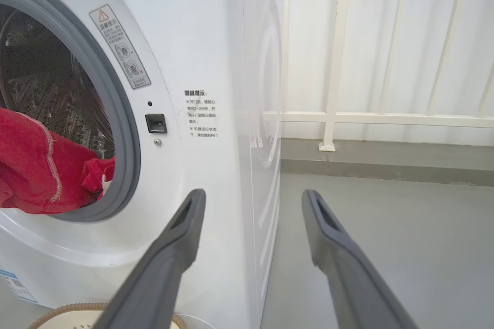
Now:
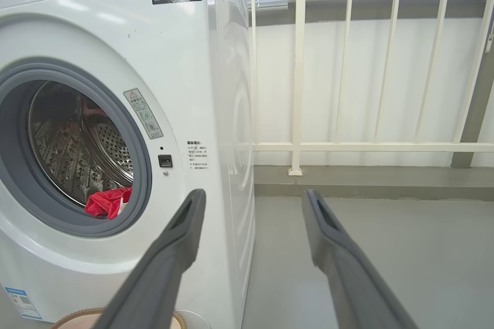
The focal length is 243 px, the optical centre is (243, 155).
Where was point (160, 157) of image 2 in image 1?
[149, 117]
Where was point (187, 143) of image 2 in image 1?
[185, 94]
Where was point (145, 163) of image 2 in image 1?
[128, 126]
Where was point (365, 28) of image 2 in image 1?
out of view
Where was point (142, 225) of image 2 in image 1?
[133, 210]
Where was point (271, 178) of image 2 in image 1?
[299, 153]
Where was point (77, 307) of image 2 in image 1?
[70, 297]
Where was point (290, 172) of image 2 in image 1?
[321, 147]
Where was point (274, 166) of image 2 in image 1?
[303, 139]
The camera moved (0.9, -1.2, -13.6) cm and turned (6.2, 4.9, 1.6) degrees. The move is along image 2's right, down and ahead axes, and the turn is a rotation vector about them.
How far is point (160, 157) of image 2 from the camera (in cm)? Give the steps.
Same point in image 1: (149, 117)
Lens distortion: small
Corrected for the turn = (149, 117) rotated by (-6.2, -4.9, -1.6) degrees = (125, 146)
Parallax in x = 125 − 160 = -35 px
Pixels from centre = 125 − 243 = -118 px
Depth = (focal length × move right − pixels from centre × move ahead) / parallax = (243 × 0.9 − (-118) × (-13.6)) / (-35) = (218.7 − 1604.8) / (-35) = -1386.1 / (-35) = 39.6 cm
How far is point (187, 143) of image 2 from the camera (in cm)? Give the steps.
Same point in image 1: (185, 94)
Lens distortion: small
Corrected for the turn = (185, 94) rotated by (-6.2, -4.9, -1.6) degrees = (163, 122)
Parallax in x = 163 − 187 = -24 px
Pixels from centre = 163 − 243 = -80 px
Depth = (focal length × move right − pixels from centre × move ahead) / parallax = (243 × 0.9 − (-80) × (-13.6)) / (-24) = (218.7 − 1088) / (-24) = -869.3 / (-24) = 36.2 cm
